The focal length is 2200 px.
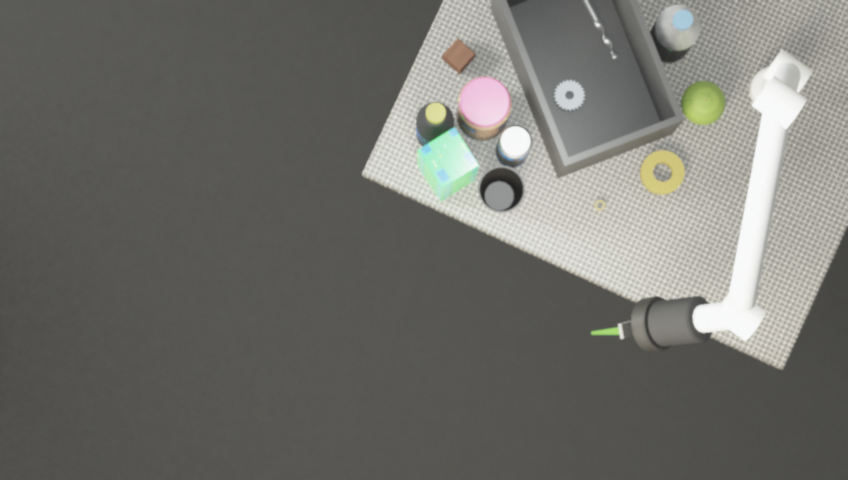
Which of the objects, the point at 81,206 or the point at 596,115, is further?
the point at 81,206

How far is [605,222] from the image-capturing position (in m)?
3.569

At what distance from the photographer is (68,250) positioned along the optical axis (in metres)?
4.314

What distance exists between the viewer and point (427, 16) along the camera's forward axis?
4357mm

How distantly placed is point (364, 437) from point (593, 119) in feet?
3.256

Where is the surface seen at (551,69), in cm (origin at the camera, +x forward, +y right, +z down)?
(358.8, 20.8, -27.8)

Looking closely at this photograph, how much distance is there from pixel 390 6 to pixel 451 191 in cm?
94.0

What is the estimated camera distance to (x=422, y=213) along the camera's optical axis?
432.3 cm

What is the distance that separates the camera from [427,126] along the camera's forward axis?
3409 millimetres

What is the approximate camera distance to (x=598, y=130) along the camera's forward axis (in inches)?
140.91

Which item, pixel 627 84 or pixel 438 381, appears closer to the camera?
pixel 627 84

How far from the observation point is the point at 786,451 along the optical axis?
428.6 cm

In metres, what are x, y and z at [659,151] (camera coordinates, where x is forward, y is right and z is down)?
(3.560, 0.380, -0.143)

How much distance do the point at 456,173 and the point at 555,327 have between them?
0.993m

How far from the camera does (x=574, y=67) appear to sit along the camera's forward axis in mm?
3588

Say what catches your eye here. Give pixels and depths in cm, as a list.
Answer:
- cup (501, 189): 356.9 cm
- gear (571, 89): 356.7 cm

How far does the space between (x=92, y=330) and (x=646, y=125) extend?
4.237ft
